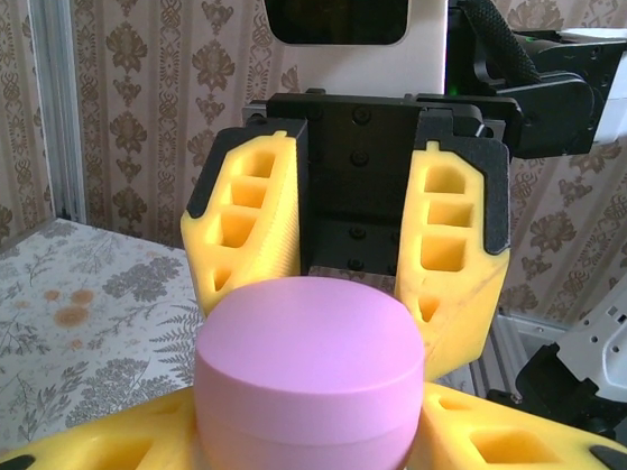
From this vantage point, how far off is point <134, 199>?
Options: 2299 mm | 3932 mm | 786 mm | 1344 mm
786 mm
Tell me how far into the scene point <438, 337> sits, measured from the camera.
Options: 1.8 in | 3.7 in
3.7 in
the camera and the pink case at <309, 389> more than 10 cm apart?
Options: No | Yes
No
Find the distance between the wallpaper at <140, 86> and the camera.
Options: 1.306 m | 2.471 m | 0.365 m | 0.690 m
0.690 m
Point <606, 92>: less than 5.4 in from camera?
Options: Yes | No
No
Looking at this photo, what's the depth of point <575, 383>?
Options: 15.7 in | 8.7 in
15.7 in
